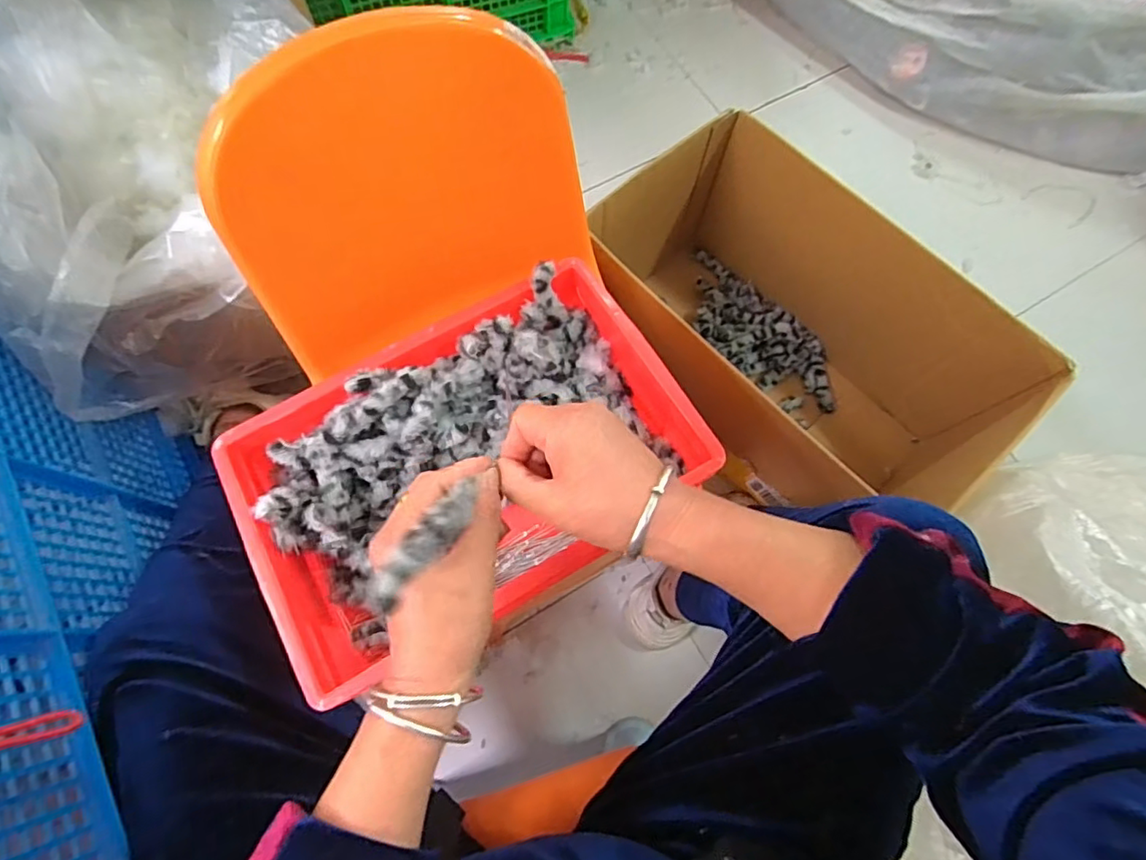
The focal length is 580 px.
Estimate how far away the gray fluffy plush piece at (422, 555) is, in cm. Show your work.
Edge pixels: (478, 488), (370, 604)
Actual size ≈ 8.4 cm
Apparent size = √((478 − 370)² + (604 − 488)²) = 158 px
Depth = focal length × actual size ÷ apparent size = 580 × 8.4 ÷ 158 = 30.8 cm
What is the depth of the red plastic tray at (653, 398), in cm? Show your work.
Edge pixels: (259, 590), (673, 378)
Actual size ≈ 41.1 cm
Apparent size = √((673 − 259)² + (590 − 378)²) = 465 px
Depth = focal length × actual size ÷ apparent size = 580 × 41.1 ÷ 465 = 51.3 cm
